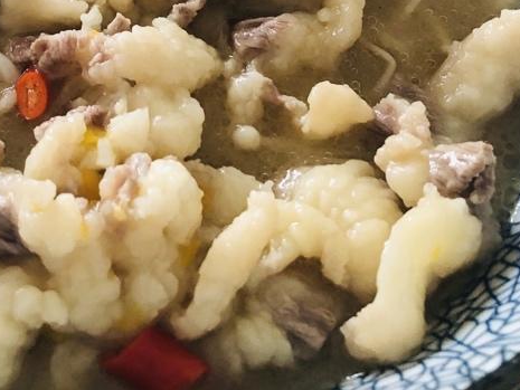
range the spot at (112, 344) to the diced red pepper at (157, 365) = 1.1 cm
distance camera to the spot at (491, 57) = 37.5 cm
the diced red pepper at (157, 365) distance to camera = 34.1 cm
